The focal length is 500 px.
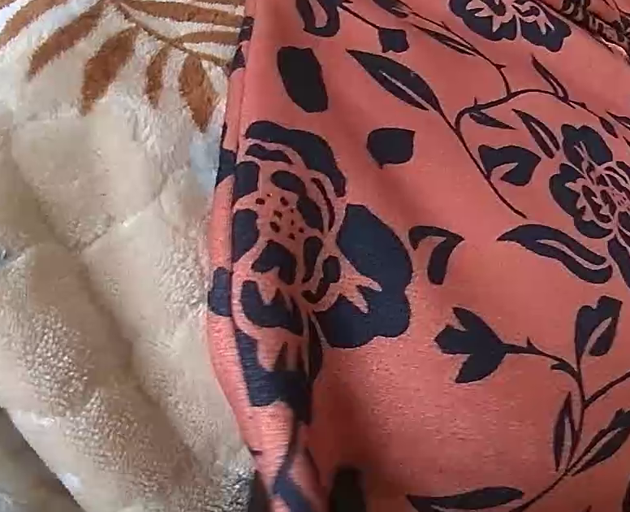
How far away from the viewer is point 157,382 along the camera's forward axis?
0.322 ft

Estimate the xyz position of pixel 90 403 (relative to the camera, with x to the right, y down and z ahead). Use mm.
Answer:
(-46, 29, 91)

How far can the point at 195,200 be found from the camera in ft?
0.38

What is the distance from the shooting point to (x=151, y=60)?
5.10 inches

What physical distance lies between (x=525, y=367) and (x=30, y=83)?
0.503ft

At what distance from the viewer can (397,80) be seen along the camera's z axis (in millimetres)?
152

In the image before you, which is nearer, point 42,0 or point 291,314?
point 291,314

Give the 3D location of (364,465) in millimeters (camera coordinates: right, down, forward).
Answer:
(12, 47, 106)

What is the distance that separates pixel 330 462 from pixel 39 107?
0.11 meters

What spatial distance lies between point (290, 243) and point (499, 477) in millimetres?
81

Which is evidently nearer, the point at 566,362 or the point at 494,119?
the point at 566,362

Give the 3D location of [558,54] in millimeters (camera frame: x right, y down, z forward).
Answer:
(115, -102, 207)

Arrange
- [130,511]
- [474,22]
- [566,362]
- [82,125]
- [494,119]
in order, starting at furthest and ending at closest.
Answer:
[474,22], [494,119], [566,362], [82,125], [130,511]

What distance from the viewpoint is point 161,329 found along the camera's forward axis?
102mm

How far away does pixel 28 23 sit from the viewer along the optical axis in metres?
0.12

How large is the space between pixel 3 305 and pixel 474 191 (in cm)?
12.7

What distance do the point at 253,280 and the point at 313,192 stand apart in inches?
1.24

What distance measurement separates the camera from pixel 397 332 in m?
0.12

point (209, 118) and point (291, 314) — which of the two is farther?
point (209, 118)

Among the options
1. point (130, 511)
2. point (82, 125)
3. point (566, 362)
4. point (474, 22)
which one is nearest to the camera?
point (130, 511)

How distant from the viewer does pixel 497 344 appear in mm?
125

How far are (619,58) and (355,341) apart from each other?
0.741ft

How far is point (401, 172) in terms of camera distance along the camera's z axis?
0.14 metres
